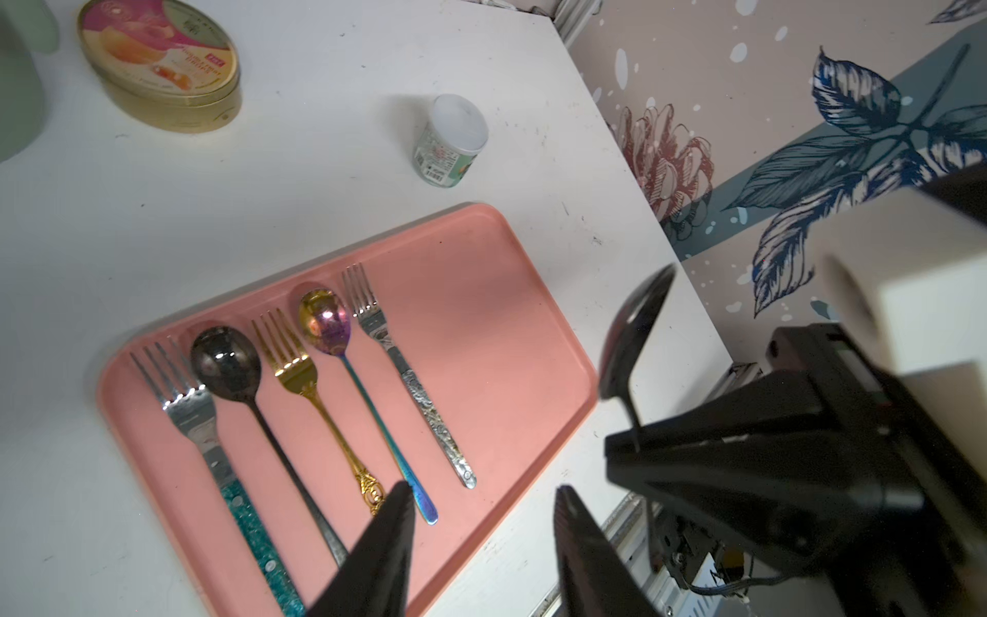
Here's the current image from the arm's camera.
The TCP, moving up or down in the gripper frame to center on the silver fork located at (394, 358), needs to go 0.102 meters down.
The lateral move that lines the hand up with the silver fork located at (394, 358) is 0.086 meters left.
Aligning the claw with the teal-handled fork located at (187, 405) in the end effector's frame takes 0.210 meters left and 0.082 meters down.
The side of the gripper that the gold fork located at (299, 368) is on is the left.
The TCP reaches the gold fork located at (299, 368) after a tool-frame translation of 0.154 meters left, 0.086 meters down and 0.167 meters forward.
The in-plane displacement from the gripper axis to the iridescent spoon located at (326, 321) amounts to 0.134 meters left and 0.056 meters down.
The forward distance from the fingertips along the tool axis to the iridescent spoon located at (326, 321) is 0.188 meters.
